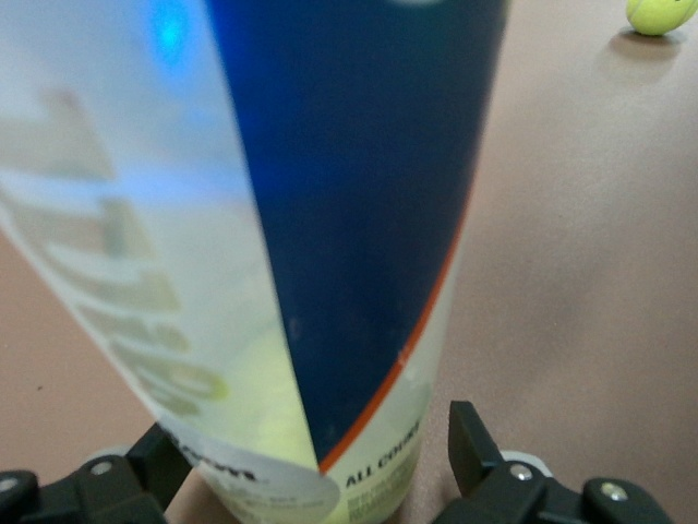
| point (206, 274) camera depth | 6.6cm |
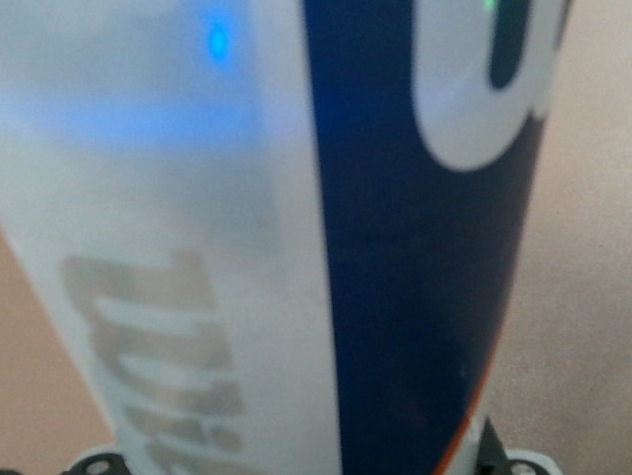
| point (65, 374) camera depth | 23.8cm |
